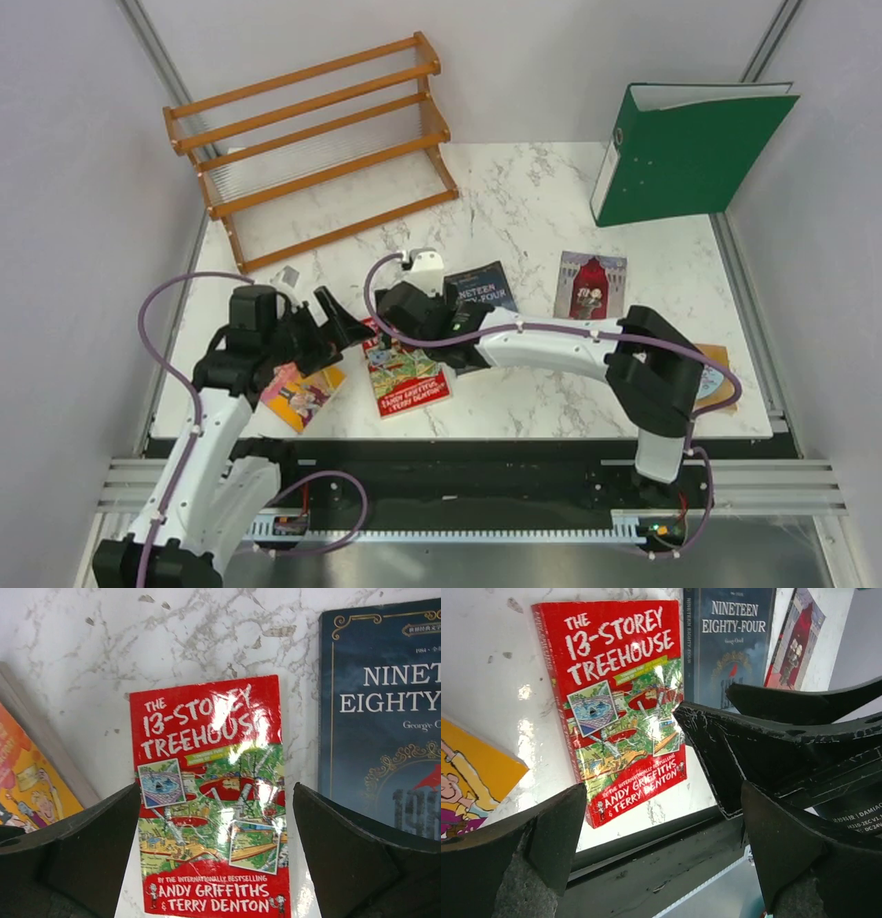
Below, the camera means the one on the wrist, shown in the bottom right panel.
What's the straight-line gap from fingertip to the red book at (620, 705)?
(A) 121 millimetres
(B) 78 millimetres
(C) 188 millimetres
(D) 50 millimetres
(A) 121 millimetres
